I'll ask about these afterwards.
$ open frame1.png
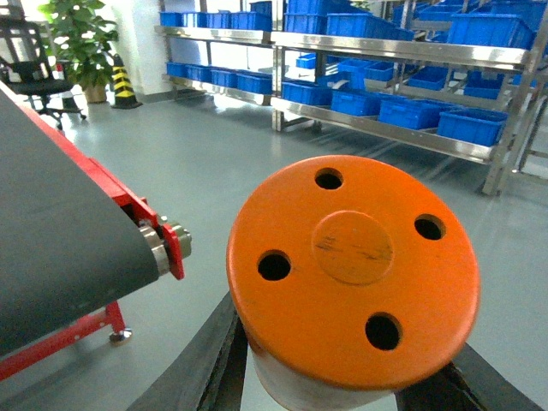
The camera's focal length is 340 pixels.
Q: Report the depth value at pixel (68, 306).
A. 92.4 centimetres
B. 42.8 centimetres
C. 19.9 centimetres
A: B. 42.8 centimetres
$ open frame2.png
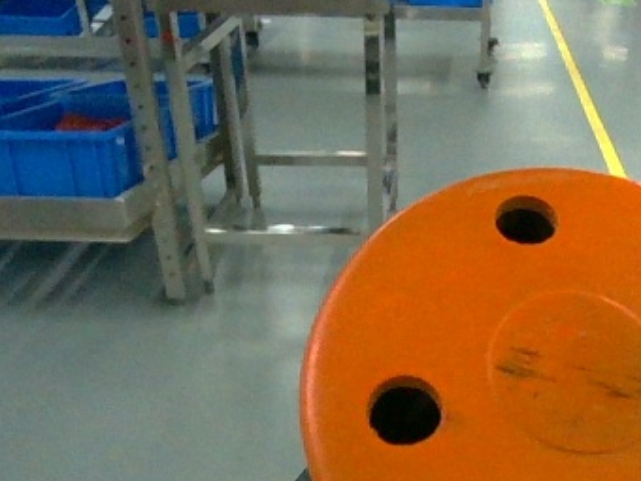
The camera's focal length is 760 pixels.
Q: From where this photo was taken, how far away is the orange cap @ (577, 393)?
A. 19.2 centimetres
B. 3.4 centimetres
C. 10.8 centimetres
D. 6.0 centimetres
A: D. 6.0 centimetres
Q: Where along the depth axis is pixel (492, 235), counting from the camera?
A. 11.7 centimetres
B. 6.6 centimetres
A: B. 6.6 centimetres
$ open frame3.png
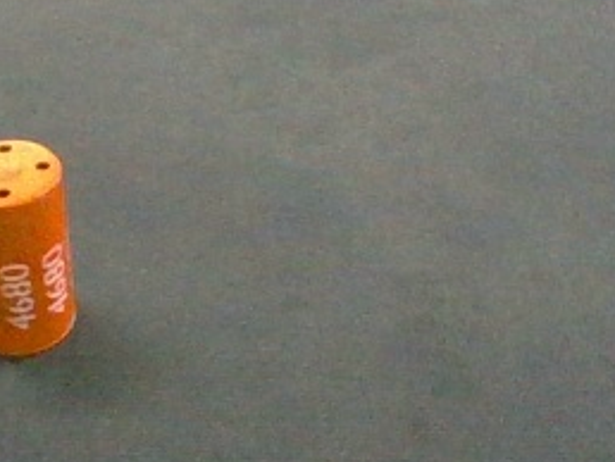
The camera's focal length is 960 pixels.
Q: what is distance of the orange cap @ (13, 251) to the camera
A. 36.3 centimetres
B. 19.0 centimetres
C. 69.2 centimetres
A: A. 36.3 centimetres
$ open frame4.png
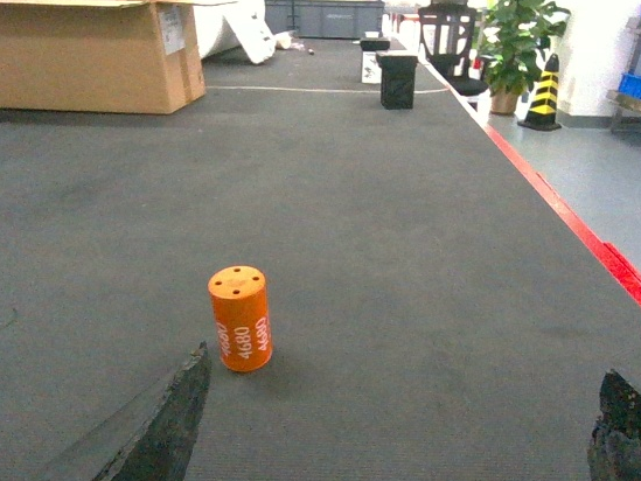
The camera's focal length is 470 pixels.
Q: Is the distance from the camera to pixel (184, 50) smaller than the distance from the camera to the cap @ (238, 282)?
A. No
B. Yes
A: A. No
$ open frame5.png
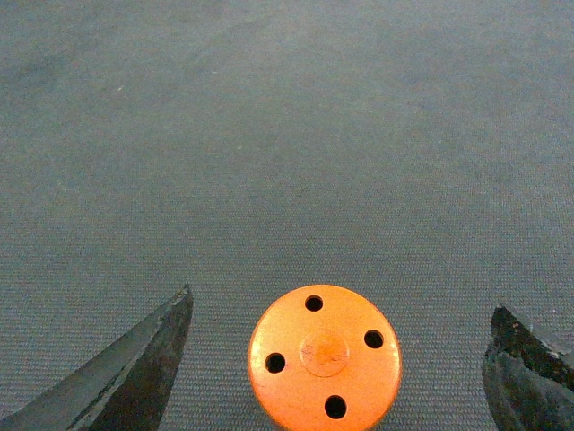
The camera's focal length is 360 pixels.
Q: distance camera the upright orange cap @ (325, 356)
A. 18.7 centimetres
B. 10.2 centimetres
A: B. 10.2 centimetres
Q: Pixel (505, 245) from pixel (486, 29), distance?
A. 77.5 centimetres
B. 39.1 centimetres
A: B. 39.1 centimetres
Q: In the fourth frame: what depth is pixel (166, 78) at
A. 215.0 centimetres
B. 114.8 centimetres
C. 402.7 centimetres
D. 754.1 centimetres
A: B. 114.8 centimetres
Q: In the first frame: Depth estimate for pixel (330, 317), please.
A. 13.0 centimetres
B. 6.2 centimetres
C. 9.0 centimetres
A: B. 6.2 centimetres
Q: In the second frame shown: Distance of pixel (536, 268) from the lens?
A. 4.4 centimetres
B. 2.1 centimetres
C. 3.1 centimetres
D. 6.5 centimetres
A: D. 6.5 centimetres
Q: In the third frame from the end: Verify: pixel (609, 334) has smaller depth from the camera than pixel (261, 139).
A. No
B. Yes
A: B. Yes
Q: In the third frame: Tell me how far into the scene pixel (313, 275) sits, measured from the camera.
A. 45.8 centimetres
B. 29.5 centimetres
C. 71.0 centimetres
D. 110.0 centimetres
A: A. 45.8 centimetres
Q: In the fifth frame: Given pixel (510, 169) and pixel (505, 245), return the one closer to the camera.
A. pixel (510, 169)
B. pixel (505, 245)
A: B. pixel (505, 245)
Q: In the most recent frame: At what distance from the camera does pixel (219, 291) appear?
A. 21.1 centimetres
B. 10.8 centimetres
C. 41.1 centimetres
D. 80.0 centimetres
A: A. 21.1 centimetres
